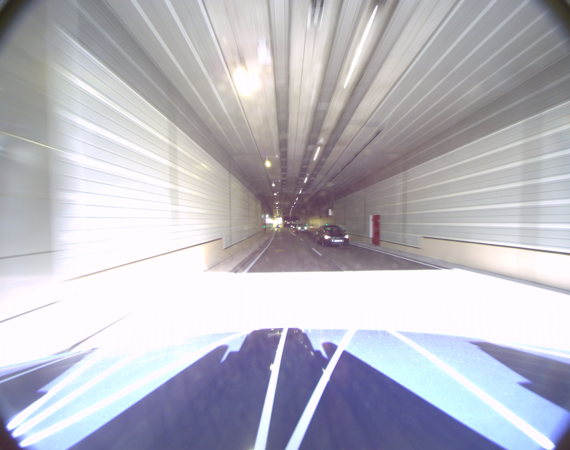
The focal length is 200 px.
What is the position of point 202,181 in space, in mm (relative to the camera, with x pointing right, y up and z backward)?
(-2728, 1498, -6551)

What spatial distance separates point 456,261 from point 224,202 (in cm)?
904

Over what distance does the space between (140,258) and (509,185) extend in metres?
8.64

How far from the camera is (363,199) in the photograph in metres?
15.0

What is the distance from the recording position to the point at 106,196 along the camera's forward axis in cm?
308

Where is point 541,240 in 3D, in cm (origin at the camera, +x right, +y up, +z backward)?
(568, -30, -444)

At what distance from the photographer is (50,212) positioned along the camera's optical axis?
7.60 feet

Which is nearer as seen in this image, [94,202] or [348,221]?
[94,202]

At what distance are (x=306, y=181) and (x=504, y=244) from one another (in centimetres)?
1193

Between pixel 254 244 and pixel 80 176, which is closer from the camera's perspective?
pixel 80 176

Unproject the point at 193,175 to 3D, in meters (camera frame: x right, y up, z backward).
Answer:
(-2.73, 1.54, -5.92)

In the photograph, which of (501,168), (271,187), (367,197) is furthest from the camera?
(271,187)

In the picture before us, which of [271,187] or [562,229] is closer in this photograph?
[562,229]

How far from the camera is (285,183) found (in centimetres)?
1565

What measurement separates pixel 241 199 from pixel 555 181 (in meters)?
11.6

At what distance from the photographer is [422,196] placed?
8.40 meters

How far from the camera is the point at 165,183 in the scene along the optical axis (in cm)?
456

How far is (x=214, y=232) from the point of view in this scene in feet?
24.9

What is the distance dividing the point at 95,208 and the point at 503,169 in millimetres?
8815

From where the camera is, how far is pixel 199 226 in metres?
6.28

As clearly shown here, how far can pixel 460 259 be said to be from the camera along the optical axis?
654 centimetres

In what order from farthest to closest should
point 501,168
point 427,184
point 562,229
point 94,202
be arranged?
point 427,184, point 501,168, point 562,229, point 94,202

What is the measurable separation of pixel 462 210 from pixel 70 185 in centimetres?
931
